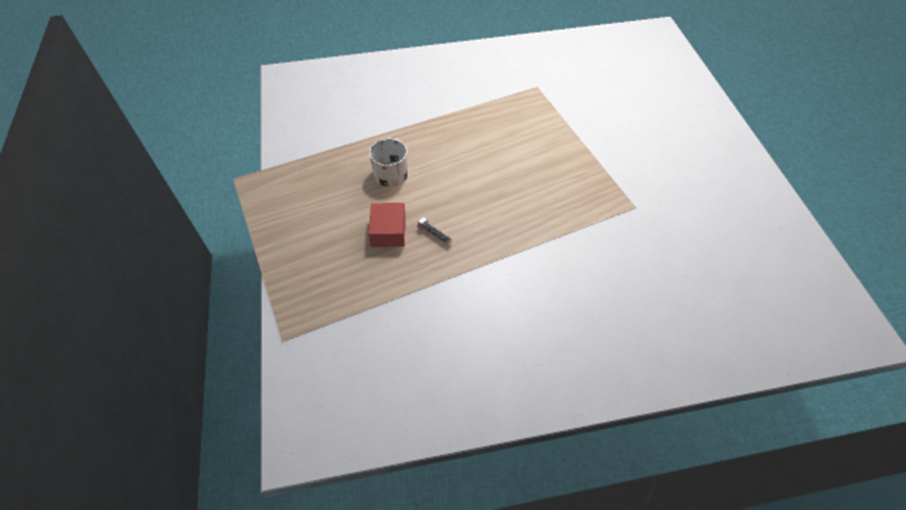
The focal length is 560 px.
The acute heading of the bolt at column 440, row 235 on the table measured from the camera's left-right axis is 39°.
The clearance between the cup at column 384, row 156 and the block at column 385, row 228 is 6.1 centimetres.
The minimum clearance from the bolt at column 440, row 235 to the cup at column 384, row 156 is 9.2 centimetres.
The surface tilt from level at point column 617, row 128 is 0°.
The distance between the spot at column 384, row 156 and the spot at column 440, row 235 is 19.6 centimetres.
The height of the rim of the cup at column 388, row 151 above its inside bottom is 5.3 centimetres.
